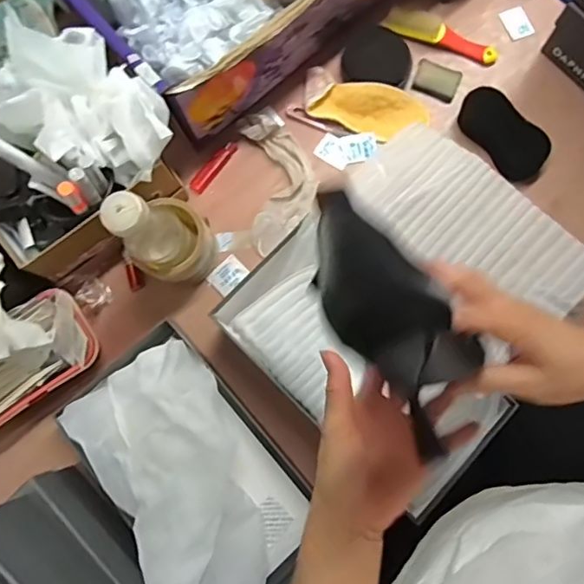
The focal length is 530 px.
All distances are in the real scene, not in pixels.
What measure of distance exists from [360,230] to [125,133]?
15.01 inches

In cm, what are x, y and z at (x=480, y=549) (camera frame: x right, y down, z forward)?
(14.7, 19.5, 41.9)

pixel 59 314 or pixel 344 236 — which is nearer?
pixel 344 236

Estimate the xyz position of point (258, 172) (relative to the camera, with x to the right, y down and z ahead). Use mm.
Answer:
(-42, -163, 698)

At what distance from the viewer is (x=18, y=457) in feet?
2.099

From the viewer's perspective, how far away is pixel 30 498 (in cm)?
54.6

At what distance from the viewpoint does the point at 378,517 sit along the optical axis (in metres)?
0.400

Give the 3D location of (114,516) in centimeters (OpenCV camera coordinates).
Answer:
(-18.3, 23.1, 59.5)

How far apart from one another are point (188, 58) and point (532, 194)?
455mm

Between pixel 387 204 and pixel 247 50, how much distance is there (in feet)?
0.740

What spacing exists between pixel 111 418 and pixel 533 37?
2.418 feet

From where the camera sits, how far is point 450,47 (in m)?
0.683

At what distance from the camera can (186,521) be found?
1.799 feet

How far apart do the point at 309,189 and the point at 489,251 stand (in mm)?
232

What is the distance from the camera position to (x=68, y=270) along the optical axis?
0.633 metres

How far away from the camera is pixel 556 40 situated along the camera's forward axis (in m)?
0.649

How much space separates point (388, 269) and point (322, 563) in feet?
0.801

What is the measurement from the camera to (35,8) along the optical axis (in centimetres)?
60.9

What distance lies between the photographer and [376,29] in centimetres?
67.0
